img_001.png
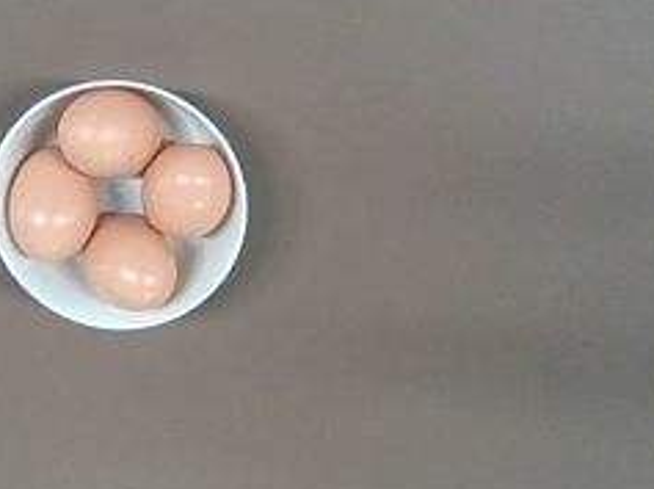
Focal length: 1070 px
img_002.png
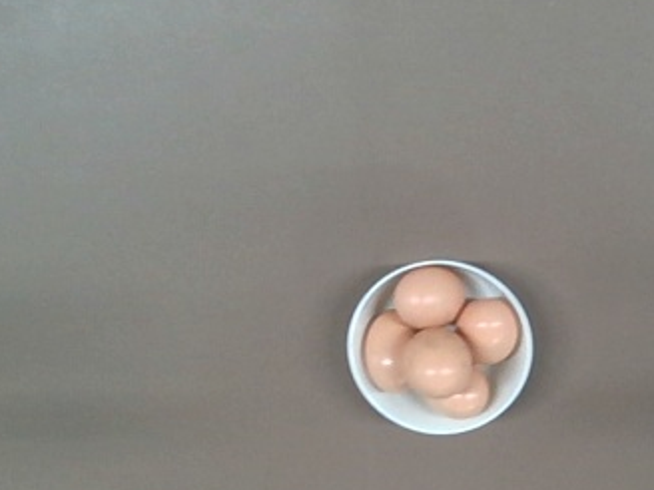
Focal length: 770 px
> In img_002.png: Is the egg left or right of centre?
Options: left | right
right
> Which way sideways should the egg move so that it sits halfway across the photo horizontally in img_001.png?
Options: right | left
right
